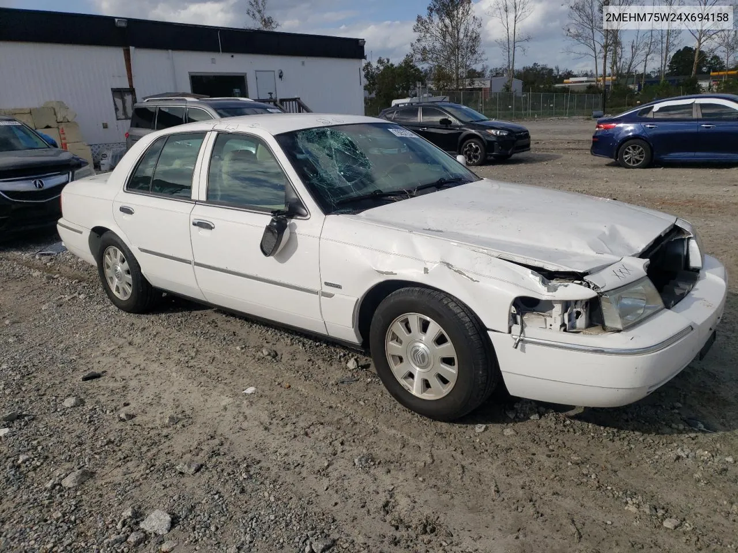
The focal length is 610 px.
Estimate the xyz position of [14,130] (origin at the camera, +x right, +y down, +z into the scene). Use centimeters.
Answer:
(-553, -228, 959)

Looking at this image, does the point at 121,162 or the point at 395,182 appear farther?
the point at 121,162

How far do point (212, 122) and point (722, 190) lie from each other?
9.00 metres

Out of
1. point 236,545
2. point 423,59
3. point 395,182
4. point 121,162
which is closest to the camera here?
point 236,545

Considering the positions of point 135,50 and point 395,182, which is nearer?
point 395,182

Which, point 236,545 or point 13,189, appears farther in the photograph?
point 13,189

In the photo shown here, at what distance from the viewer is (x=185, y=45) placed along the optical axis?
22094 millimetres

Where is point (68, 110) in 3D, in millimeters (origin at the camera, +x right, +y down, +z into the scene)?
(-8095, -4479, 16547)

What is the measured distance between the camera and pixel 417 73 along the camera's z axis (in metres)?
50.4

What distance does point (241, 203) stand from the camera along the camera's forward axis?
428 centimetres

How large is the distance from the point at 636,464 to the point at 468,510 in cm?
93

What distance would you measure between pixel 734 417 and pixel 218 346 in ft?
11.5

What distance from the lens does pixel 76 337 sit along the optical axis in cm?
509

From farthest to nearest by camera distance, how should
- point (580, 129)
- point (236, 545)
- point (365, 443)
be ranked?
point (580, 129) → point (365, 443) → point (236, 545)

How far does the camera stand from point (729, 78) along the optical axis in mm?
43344

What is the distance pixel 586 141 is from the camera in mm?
21266

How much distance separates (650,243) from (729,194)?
7660mm

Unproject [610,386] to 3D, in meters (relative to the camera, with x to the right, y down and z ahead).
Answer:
(1.15, 0.52, 2.92)

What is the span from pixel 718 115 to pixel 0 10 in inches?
723

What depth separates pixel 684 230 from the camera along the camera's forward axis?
3.94 meters

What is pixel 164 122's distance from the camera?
41.0 feet

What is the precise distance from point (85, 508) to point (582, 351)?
2472 mm

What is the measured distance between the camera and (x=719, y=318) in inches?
137
